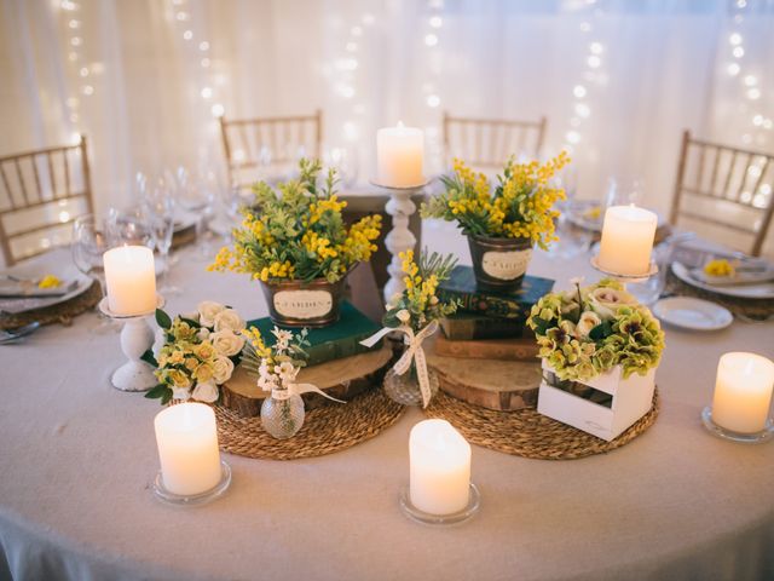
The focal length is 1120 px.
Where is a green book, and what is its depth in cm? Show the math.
Location: (330, 335)
Endpoints: (248, 326), (380, 328)
Apparent size = √((380 - 248)² + (328 - 326)²) = 132 px
Physical size ≈ 18.0 cm
Distance = focal length · physical size / apparent size = 1120 · 18.0 / 132 = 152.7 cm
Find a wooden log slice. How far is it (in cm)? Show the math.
Location: (318, 375)
Endpoints: (221, 400), (387, 366)
Apparent size = √((387 - 221)² + (400 - 366)²) = 169 px
Physical size ≈ 22.5 cm
Distance = focal length · physical size / apparent size = 1120 · 22.5 / 169 = 149.1 cm
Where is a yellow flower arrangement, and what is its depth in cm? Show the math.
Location: (299, 233)
Endpoints: (208, 266), (380, 218)
Apparent size = √((380 - 208)² + (266 - 218)²) = 179 px
Physical size ≈ 24.0 cm
Distance = focal length · physical size / apparent size = 1120 · 24.0 / 179 = 150.2 cm
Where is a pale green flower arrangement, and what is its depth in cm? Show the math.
Location: (596, 332)
Endpoints: (527, 322), (663, 340)
Apparent size = √((663 - 527)² + (340 - 322)²) = 137 px
Physical size ≈ 16.9 cm
Distance = focal length · physical size / apparent size = 1120 · 16.9 / 137 = 138.2 cm
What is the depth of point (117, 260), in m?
1.49
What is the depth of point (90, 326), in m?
1.72
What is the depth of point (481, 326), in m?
1.55
